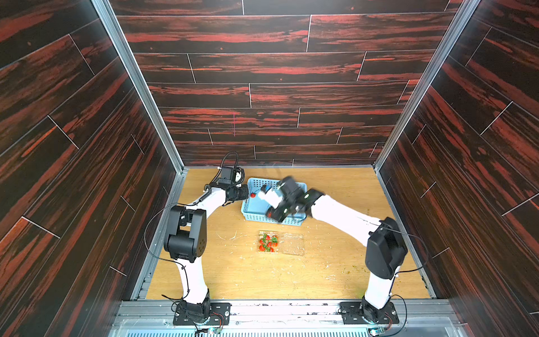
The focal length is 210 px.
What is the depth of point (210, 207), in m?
0.622
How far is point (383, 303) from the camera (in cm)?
61.5
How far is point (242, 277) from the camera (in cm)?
84.2
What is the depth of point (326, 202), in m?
0.597
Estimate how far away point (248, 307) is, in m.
0.780
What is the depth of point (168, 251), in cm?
53.5
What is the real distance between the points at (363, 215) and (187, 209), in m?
0.467
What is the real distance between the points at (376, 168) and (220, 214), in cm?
94.9
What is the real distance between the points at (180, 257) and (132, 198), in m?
0.436
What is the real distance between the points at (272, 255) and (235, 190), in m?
0.323
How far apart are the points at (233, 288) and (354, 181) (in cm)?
83.3
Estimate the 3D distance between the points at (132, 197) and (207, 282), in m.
0.458
